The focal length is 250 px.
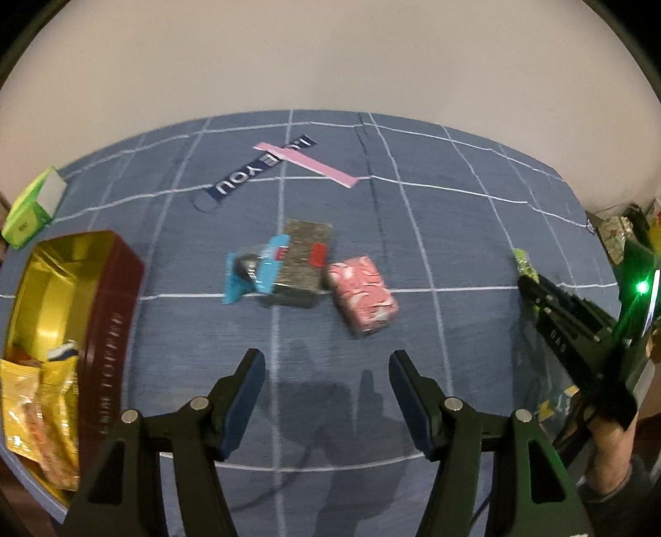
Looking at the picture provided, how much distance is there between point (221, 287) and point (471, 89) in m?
0.451

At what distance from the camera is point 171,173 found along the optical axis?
0.795 ft

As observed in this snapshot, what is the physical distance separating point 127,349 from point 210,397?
144 mm

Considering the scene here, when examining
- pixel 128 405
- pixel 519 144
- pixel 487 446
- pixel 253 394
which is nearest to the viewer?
pixel 487 446

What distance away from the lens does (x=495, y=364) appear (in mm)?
169

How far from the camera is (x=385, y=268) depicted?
0.201m

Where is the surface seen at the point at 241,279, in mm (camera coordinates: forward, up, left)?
(168, 4, 59)

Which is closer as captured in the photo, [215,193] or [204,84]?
[215,193]

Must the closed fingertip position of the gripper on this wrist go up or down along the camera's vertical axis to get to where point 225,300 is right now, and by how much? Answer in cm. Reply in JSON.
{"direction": "up", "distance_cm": 2.3}

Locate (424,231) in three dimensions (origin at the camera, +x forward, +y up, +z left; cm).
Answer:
(22.3, 5.0, -9.2)

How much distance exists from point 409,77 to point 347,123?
12.9cm

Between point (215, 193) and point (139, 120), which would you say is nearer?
point (215, 193)

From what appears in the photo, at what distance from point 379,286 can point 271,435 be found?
0.401ft

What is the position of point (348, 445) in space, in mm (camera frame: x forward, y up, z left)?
(141, -104, -15)

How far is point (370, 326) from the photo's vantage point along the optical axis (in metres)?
0.160

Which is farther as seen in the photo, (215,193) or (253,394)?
(215,193)

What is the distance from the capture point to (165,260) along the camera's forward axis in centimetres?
19.2

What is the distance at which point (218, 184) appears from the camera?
234mm

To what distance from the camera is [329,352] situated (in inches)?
6.64

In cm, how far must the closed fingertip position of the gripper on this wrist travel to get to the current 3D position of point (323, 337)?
4.3

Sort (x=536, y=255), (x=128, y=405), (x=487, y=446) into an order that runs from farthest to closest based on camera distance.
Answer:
(x=536, y=255)
(x=128, y=405)
(x=487, y=446)

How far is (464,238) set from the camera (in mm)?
224

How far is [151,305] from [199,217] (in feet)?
0.306

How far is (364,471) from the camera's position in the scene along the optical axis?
0.132 m

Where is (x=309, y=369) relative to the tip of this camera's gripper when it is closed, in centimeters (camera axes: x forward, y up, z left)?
(3.3, -2.1, 1.1)

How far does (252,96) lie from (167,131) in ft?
0.474

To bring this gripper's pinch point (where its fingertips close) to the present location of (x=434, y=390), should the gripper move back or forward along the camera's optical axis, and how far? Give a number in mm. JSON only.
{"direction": "back", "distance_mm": 51}
